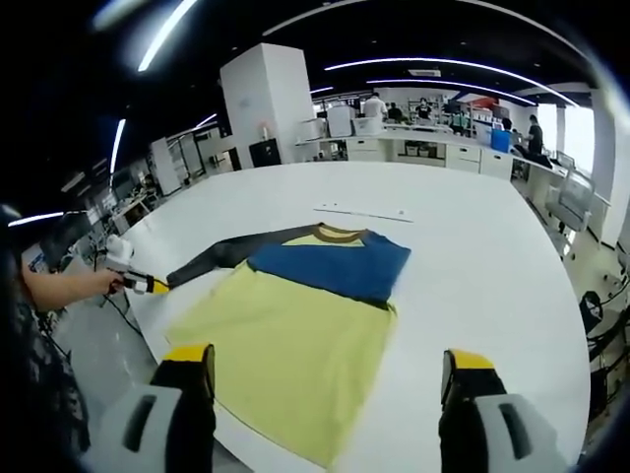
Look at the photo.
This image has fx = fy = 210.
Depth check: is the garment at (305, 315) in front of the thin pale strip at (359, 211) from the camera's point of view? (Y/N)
Y
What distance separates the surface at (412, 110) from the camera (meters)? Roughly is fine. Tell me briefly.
The surface at (412, 110) is at a depth of 4.40 m.
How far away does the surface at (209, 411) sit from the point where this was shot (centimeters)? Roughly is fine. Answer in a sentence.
Relative to the camera, the surface at (209, 411) sits at a depth of 6 cm.
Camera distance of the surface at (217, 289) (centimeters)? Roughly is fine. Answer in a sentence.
Looking through the camera, the surface at (217, 289) is about 38 cm away.
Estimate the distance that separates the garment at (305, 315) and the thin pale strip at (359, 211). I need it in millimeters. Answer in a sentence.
The distance separating the garment at (305, 315) and the thin pale strip at (359, 211) is roughly 353 mm.
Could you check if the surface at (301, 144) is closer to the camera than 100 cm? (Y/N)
N
